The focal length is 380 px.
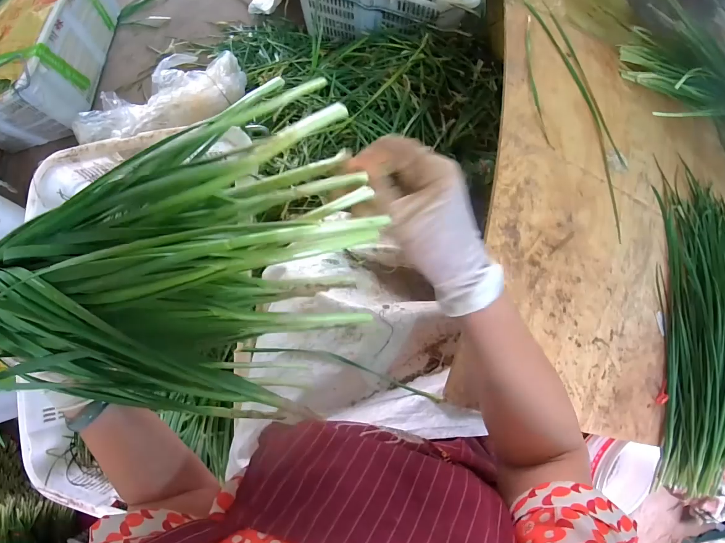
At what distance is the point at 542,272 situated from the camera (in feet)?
1.287

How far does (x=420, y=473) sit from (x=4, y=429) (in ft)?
4.269

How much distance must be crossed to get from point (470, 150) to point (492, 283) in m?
0.539

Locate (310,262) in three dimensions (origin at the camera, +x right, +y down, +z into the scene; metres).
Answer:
(-0.061, -0.010, 0.439)

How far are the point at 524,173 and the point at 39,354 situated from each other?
48.7cm

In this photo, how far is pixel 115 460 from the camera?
234 millimetres

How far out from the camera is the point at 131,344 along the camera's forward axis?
0.558ft

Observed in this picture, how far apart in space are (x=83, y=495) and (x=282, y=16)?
134.8cm

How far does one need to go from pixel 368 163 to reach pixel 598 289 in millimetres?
339

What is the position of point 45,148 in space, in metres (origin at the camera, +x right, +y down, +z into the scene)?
(-0.987, -0.422, 0.851)

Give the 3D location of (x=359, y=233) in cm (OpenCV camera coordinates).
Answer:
(-0.2, -2.0, 20.0)

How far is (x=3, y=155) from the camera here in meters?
0.864

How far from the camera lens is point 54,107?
0.713 m

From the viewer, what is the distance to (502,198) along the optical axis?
404 mm

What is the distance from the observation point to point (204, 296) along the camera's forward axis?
201 millimetres

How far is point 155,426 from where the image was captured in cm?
25.6

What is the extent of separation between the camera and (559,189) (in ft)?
1.355
